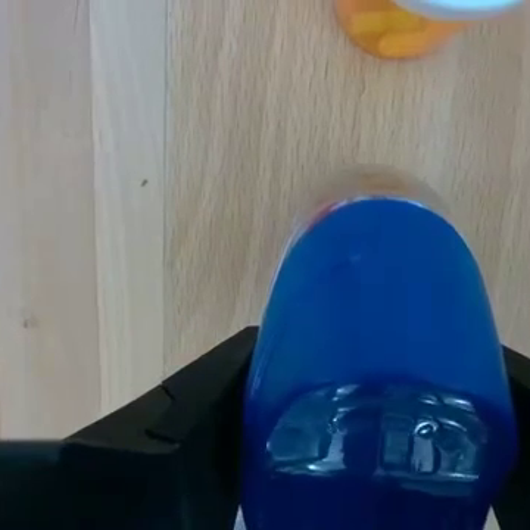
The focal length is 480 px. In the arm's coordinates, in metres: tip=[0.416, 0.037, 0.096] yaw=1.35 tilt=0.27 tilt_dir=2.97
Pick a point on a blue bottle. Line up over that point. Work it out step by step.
Blue bottle: at (380, 370)
Going straight down, the gripper lands at: (361, 352)
Gap right in the image: about 0.000 m
Gap up in the image: about 0.008 m (measured parallel to the ground, though from here the point appears below the landing spot)
Image right, in the arm's axes = (cos(yaw), sin(yaw)) = (cos(1.35), sin(1.35)) = (0.219, 0.976)
Image up, in the arm's axes = (-sin(yaw), cos(yaw)) = (-0.976, 0.219)
Move = gap right * image right + gap up * image up = 0.000 * (0.219, 0.976) + 0.008 * (-0.976, 0.219) = (-0.008, 0.002) m
Goal = tip + move = (0.416, 0.037) + (-0.008, 0.002) = (0.408, 0.039) m
Length of the move = sqrt((-0.008)^2 + 0.002^2) = 0.008 m
Lined up before moving (within 0.02 m)? 0.008 < 0.02, so yes
